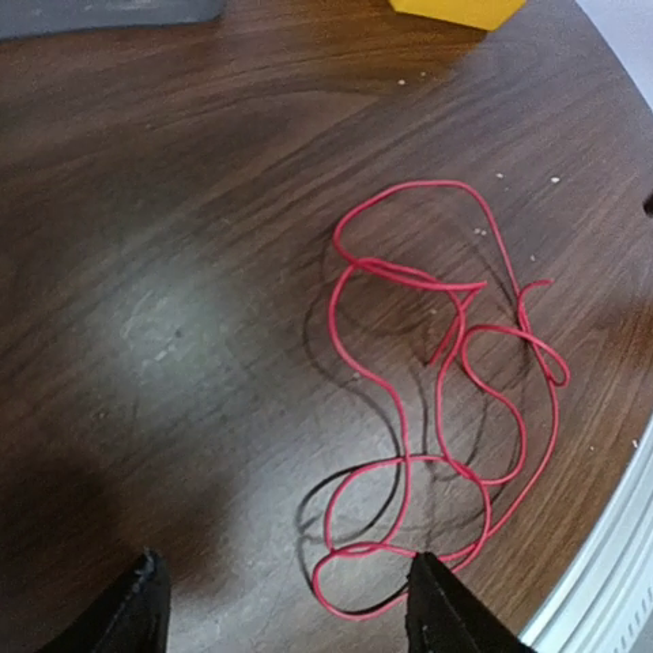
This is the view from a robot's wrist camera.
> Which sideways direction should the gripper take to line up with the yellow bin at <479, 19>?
right
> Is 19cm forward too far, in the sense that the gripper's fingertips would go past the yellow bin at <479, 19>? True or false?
False
